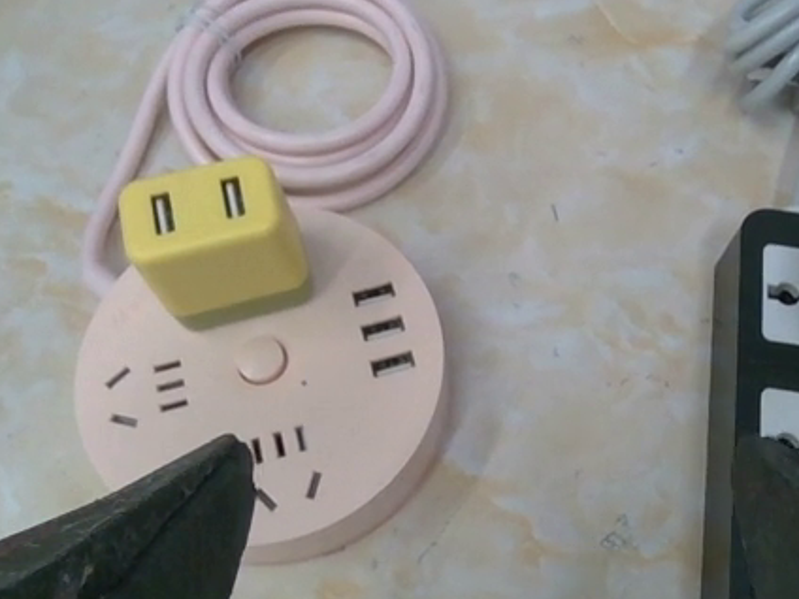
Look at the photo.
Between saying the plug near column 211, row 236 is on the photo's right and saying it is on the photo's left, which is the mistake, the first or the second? the first
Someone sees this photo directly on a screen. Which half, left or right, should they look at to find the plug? left
